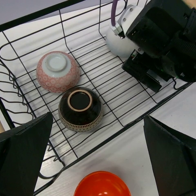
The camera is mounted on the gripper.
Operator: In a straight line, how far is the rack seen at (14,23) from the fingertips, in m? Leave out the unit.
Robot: 0.311
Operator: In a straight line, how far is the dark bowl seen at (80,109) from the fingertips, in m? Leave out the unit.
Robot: 0.201
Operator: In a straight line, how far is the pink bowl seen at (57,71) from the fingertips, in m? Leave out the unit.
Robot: 0.271
